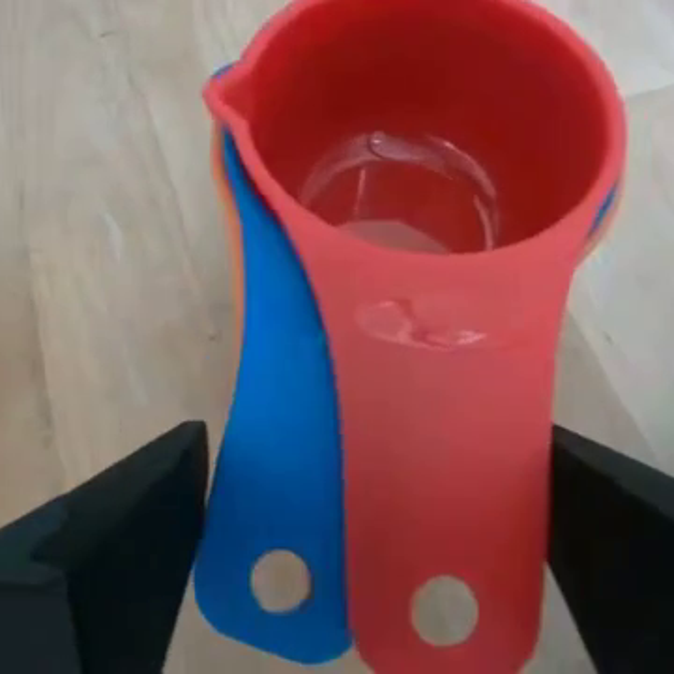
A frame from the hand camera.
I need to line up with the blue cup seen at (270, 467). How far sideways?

Around 0.6 in to the left.

